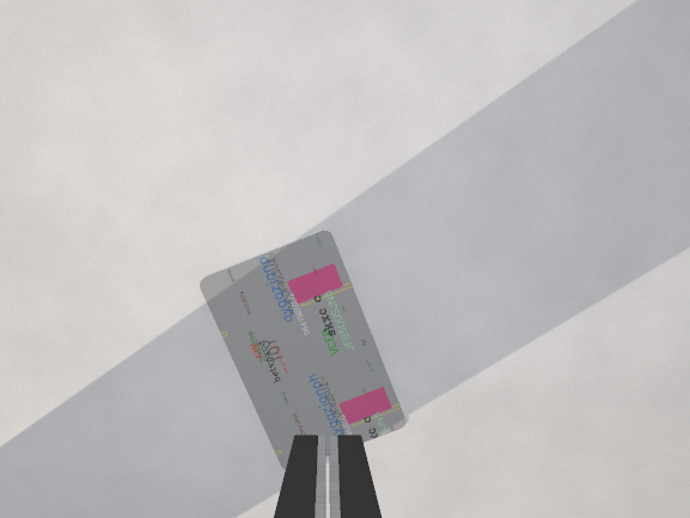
How far is the card at (x=303, y=345) from me, looking through this camera?
About 6.6 inches.
How far off is the surface at (x=73, y=330) from the card at (x=303, y=345)?
About 3.5 inches.
How far away from the viewer does the surface at (x=380, y=171) sit?
About 6.3 inches.
is the surface at (x=196, y=398) further away than 4 inches from cam
Yes.
